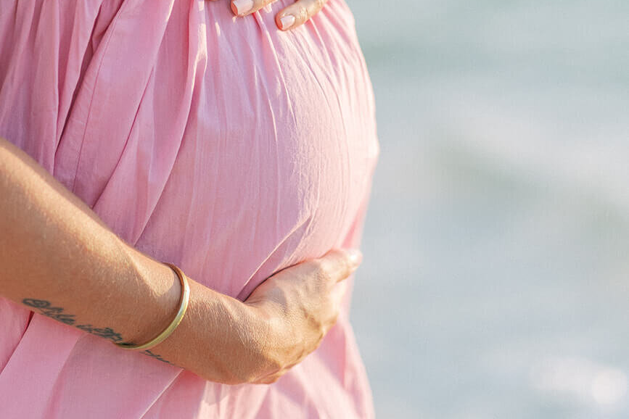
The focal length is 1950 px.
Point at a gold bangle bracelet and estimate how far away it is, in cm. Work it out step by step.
Pixel: (172, 323)
Edges: (141, 349), (187, 279)
Size in pixels = √((187 - 141)² + (349 - 279)²) = 84 px
Actual size ≈ 5.3 cm
Depth = focal length × actual size / size in pixels = 1950 × 5.3 / 84 = 123.0 cm
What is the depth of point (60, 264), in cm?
119.1
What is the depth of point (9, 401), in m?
1.227
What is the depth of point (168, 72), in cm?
126.3
